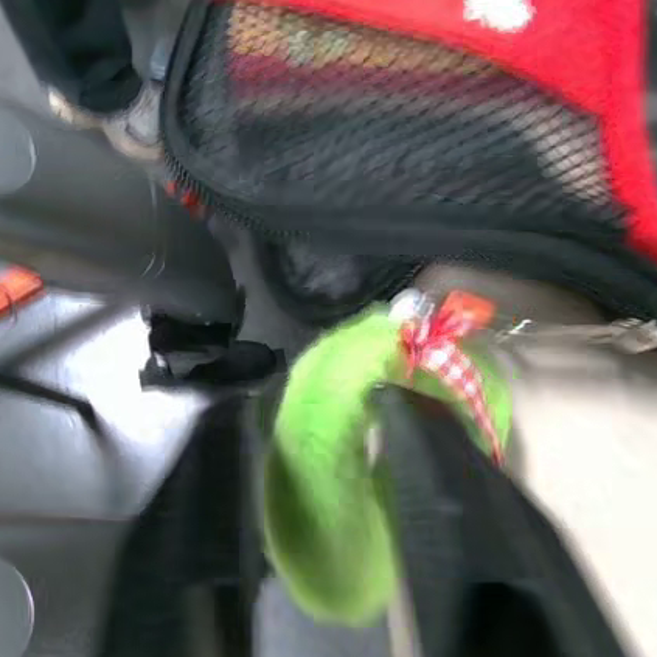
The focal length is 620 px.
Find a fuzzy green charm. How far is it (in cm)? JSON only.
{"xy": [323, 508], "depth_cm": 9.8}
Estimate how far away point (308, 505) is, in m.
0.098
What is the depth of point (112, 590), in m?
0.065
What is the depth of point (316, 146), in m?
0.167
